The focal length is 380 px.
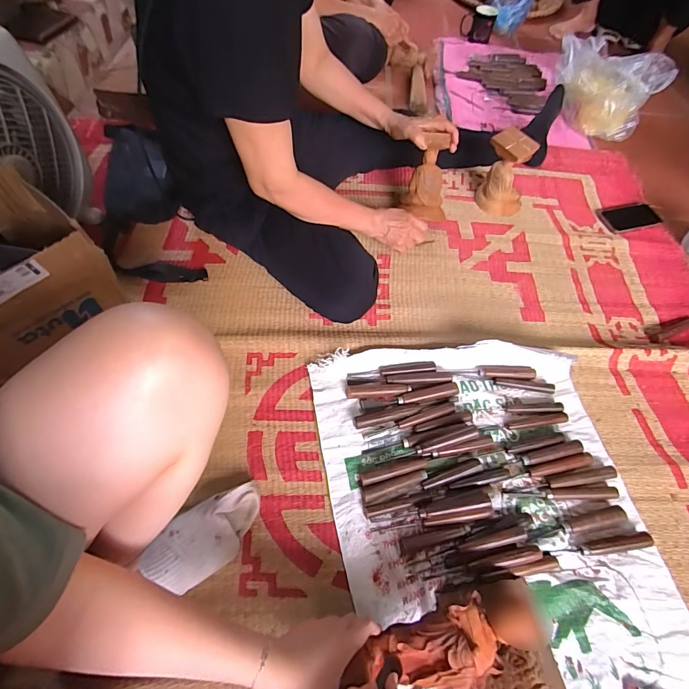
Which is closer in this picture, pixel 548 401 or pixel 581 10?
pixel 548 401

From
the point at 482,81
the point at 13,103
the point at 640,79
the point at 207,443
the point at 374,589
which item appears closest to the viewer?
the point at 207,443

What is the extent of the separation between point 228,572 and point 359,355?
394 mm

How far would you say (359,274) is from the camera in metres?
0.688

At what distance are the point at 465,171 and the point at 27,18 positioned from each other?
3.860 ft

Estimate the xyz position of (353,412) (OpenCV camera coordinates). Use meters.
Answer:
(0.017, 0.119, 0.665)

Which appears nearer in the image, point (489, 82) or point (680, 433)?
point (680, 433)

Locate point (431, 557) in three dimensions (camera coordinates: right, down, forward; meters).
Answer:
(0.127, 0.310, 0.553)

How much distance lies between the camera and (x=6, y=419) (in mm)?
276

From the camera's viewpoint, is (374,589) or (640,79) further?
(640,79)

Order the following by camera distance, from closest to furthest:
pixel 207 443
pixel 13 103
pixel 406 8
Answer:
1. pixel 207 443
2. pixel 13 103
3. pixel 406 8

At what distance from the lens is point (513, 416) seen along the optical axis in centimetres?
67.4

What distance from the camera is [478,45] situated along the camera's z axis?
1.434 metres

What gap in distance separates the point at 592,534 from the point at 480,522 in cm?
17.3

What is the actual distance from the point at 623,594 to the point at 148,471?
2.145 feet

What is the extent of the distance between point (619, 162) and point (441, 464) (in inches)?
41.99

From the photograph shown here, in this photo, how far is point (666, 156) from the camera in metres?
1.259

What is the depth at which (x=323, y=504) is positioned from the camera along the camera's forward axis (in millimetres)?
590

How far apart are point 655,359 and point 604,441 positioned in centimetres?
21.7

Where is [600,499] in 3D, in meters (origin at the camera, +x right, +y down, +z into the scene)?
(0.407, 0.246, 0.603)

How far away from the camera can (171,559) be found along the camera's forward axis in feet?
1.664

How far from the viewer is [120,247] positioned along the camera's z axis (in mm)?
847

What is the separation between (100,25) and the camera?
1.140 metres
